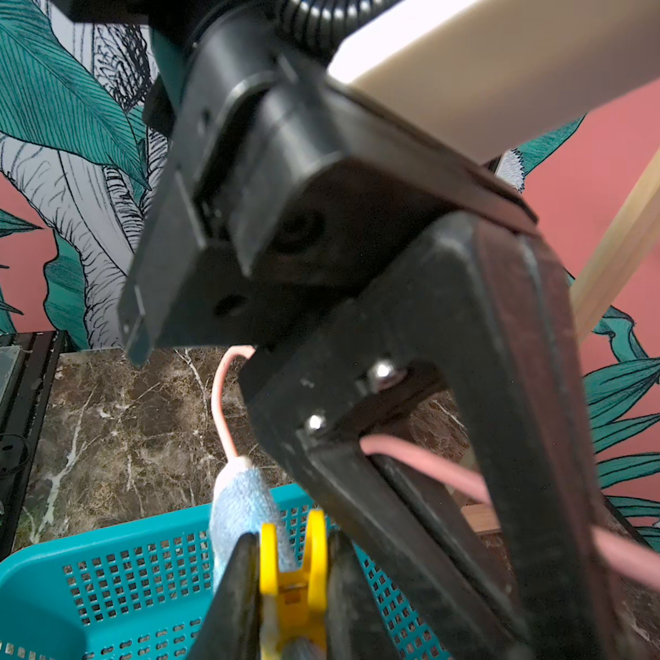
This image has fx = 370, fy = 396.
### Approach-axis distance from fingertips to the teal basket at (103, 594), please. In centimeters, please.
Roughly 12.8 cm

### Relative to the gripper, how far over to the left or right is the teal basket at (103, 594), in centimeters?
Left by 15.9 cm

